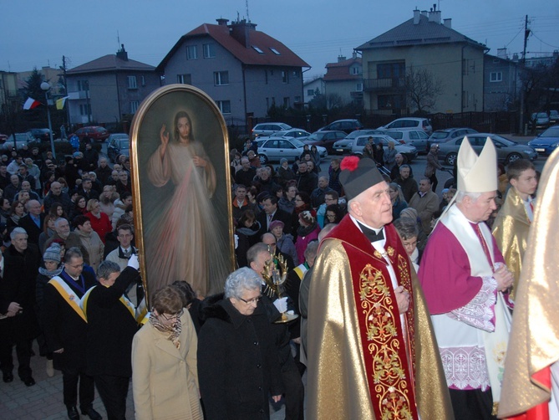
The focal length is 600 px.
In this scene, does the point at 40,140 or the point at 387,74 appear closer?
the point at 40,140

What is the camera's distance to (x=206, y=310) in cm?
441

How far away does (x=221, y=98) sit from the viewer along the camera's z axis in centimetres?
5310

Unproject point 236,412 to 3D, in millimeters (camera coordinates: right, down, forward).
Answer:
(-312, 1450, 4348)

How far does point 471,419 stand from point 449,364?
46cm

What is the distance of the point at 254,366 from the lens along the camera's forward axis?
173 inches

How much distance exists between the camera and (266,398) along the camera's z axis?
450cm

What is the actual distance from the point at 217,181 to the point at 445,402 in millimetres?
3777

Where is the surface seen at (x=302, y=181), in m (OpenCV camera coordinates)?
(0.53, -0.66, 14.20)

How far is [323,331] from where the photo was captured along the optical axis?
3813 mm

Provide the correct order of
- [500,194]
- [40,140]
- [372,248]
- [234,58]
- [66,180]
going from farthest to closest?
[234,58]
[40,140]
[66,180]
[500,194]
[372,248]

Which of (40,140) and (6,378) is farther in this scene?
(40,140)

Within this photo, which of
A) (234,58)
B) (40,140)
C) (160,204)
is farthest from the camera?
(234,58)

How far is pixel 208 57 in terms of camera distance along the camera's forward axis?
52.6 meters

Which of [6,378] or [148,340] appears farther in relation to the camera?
[6,378]

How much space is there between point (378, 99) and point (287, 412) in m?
51.2

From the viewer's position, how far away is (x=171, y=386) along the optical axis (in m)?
4.66

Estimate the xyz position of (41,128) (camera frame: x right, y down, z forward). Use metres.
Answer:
(-20.45, -7.00, 52.18)

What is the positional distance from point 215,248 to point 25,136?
4089cm

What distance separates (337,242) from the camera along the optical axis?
13.0ft

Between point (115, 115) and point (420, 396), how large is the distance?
63.8 metres

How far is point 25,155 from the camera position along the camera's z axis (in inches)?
978

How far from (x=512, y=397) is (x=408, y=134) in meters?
31.0
